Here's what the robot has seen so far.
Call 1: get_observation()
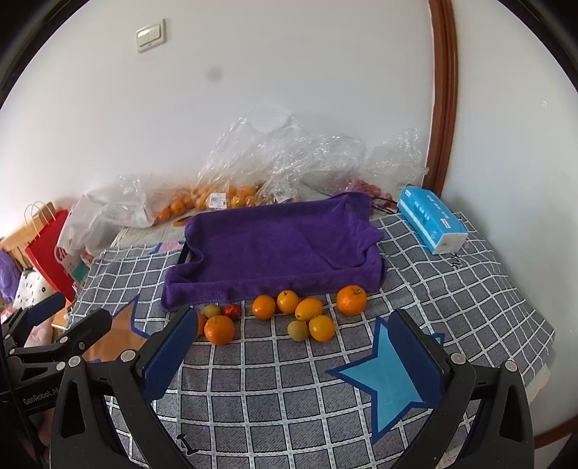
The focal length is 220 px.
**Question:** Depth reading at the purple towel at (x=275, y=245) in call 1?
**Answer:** 40.8 centimetres

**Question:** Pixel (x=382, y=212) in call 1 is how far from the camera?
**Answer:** 47.5 centimetres

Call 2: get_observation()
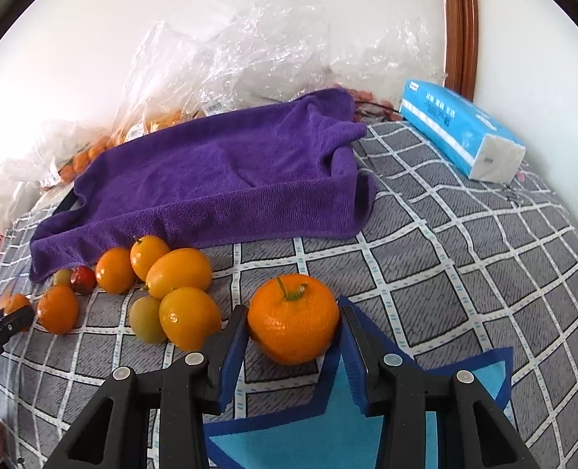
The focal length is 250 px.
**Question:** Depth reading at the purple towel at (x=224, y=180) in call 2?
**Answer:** 22.4 centimetres

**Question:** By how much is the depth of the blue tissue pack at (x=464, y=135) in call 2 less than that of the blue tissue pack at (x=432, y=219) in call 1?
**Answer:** 16.9 centimetres

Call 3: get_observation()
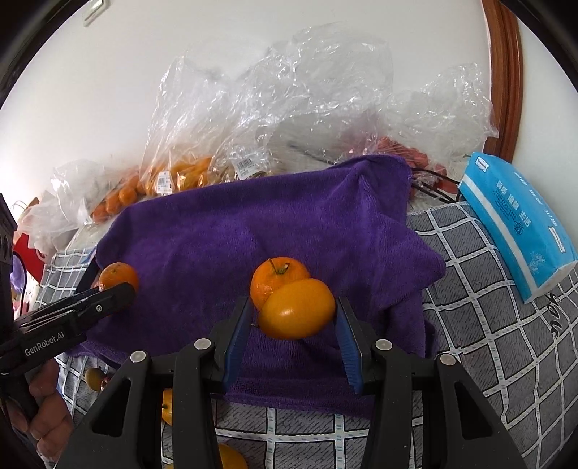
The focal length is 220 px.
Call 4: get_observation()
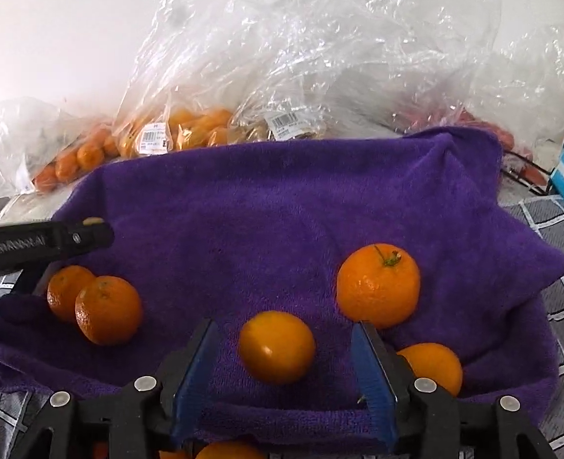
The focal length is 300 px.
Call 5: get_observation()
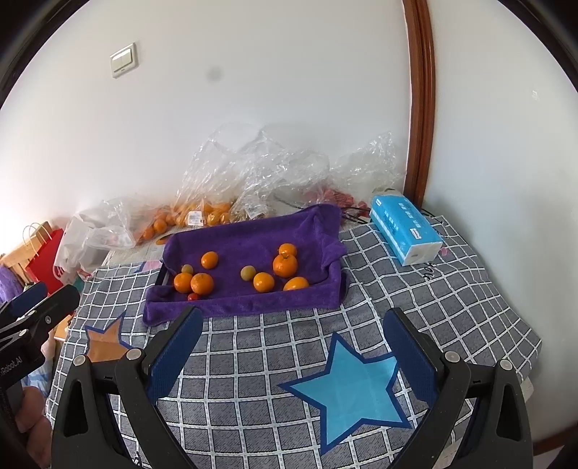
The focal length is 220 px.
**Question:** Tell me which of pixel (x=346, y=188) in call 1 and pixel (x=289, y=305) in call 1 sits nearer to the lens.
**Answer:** Pixel (x=289, y=305) in call 1

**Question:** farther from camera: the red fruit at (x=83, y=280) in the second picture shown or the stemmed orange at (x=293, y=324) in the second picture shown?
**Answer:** The red fruit

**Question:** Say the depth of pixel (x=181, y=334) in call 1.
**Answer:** 8.6 centimetres

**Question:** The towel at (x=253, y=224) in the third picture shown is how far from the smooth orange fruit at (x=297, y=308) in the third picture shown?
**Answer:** 14.5 centimetres

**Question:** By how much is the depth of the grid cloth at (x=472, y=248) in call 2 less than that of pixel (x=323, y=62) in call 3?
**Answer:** 3.1 centimetres

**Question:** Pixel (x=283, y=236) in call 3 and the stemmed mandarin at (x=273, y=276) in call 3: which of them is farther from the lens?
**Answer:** Pixel (x=283, y=236) in call 3

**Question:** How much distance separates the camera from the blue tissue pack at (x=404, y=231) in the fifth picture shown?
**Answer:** 35.8 centimetres

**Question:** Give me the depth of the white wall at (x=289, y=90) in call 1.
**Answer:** 45.5 centimetres

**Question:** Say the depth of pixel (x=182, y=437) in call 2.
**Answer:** 4.0 centimetres

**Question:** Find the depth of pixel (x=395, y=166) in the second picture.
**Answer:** 22.5 centimetres

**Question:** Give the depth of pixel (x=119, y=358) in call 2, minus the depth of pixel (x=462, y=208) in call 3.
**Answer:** -7.2 centimetres

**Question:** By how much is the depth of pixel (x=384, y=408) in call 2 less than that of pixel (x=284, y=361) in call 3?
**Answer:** 7.2 centimetres

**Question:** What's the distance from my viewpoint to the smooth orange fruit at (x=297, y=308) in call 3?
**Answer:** 10.2 centimetres

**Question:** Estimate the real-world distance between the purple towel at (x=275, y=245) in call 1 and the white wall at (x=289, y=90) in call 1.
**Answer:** 38.9 centimetres

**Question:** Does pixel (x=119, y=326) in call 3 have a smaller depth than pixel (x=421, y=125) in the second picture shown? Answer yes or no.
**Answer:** Yes

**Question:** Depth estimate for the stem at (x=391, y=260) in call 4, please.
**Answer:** 13.2 centimetres

